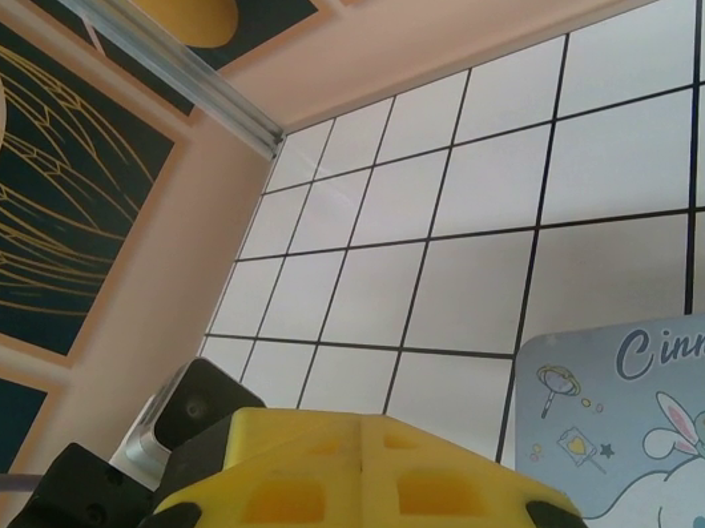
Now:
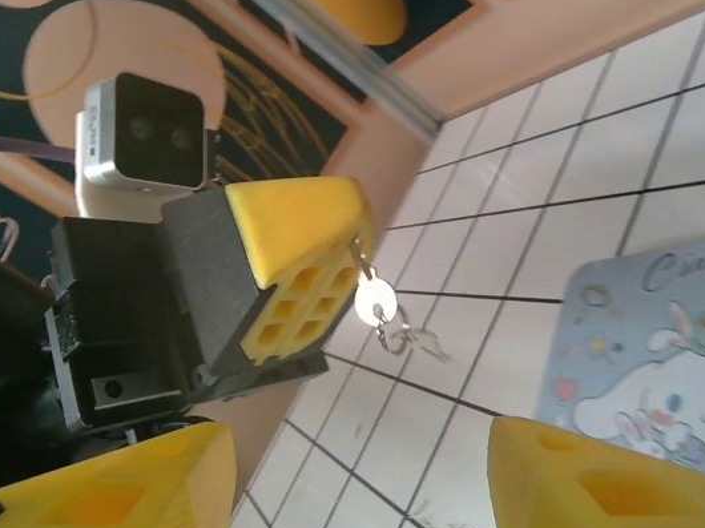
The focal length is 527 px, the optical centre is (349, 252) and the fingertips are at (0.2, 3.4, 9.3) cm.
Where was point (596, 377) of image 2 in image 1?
[589, 489]
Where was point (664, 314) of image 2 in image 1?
[656, 409]
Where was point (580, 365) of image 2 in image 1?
[562, 472]
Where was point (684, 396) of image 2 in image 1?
out of view
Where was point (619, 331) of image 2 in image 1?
[602, 429]
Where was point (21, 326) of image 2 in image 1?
out of view
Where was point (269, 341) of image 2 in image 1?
out of view
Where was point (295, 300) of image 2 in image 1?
out of view
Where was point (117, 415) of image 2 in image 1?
out of view
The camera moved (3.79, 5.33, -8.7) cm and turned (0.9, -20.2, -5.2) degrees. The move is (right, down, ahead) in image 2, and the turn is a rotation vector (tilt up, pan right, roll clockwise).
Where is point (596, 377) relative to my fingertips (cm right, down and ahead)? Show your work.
In image 1: (589, 489)
Lens distortion: small
Corrected for the turn = (589, 489) rotated by (-0.9, 20.2, 5.2) degrees = (840, 602)
Shift in x = 840 - 596 = 244 px
Pixels from centre = 840 - 349 = 491 px
Depth = (focal length * move right - pixels from centre * move ahead) / shift = (527 * 3.79 - 491 * (-8.7)) / 244 = (1997.33 - (-4271.7)) / 244 = 6269.03 / 244 = 25.7 cm
Right of the camera ~ 12.2 cm
Down from the camera ~ 6.1 cm
Offset = (right, down, depth) - fingertips = (12.2, 6.1, 25.7) - (0.2, 3.4, 9.3) = (12.0, 2.7, 16.4) cm
Between the fingers? no
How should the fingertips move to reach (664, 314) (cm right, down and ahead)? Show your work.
In image 1: (656, 409)
Lens distortion: small
Corrected for the turn = (656, 409) rotated by (-0.9, 20.2, 5.2) degrees = (965, 522)
Shift in x = 965 - 664 = 301 px
Pixels from centre = 965 - 349 = 616 px
Depth = (focal length * move right - pixels from centre * move ahead) / shift = (527 * 3.79 - 616 * (-8.7)) / 301 = (1997.33 - (-5359.2)) / 301 = 7356.53 / 301 = 24.4 cm
Right of the camera ~ 14.7 cm
Down from the camera ~ 2.9 cm
Offset = (right, down, depth) - fingertips = (14.7, 2.9, 24.4) - (0.2, 3.4, 9.3) = (14.5, -0.5, 15.1) cm
Between the fingers? no
